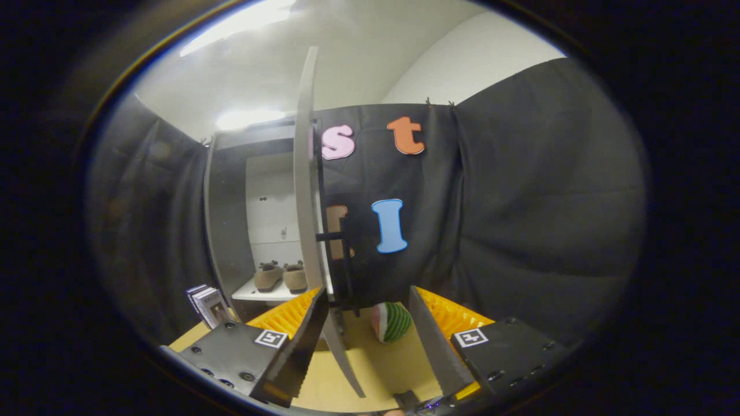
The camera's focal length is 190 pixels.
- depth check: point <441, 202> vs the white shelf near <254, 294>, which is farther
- point <441, 202>
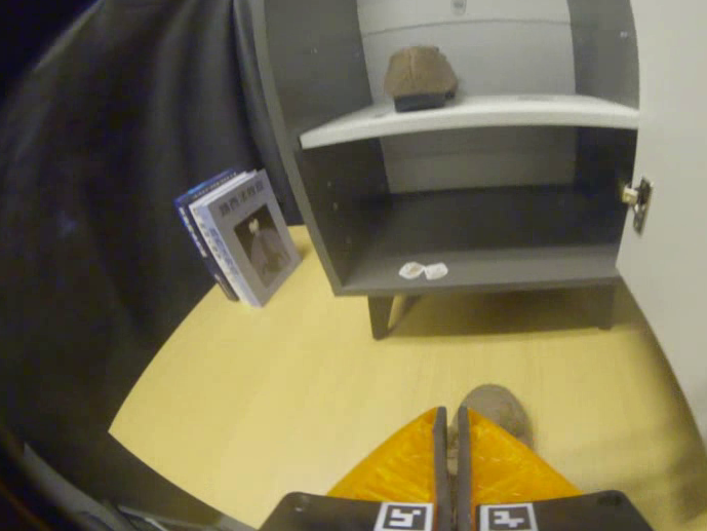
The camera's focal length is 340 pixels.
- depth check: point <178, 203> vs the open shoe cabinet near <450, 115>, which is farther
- point <178, 203>
